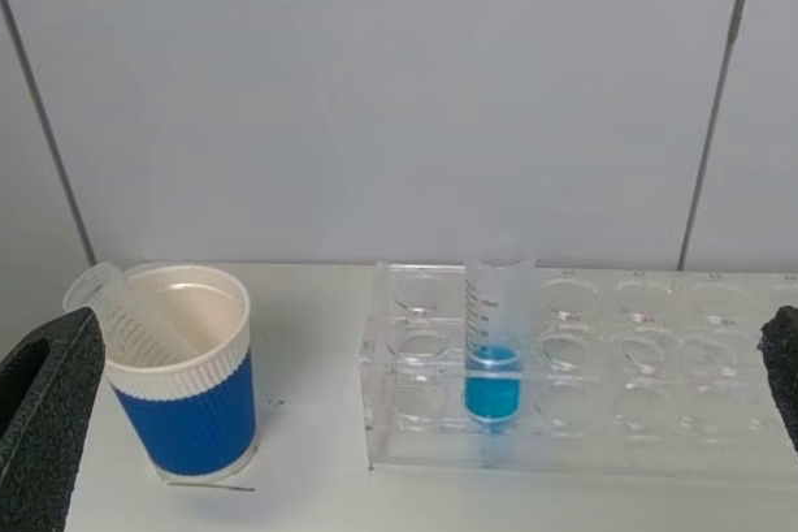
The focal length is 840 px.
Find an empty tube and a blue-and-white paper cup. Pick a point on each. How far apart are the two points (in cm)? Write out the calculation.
Empty tube: pixel (115, 298), depth ~ 44.1 cm
Blue-and-white paper cup: pixel (186, 381), depth ~ 39.6 cm
Gap in the image plane ~ 6.4 cm
Depth gap = 44.1 - 39.6 = 4.5 cm
Total distance = sqrt(gap in the image plane**2 + depth gap**2) = sqrt(6.4**2 + 4.5**2) = 7.8 cm
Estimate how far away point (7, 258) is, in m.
0.65
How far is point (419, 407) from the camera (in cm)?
46.6
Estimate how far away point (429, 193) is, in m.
0.54
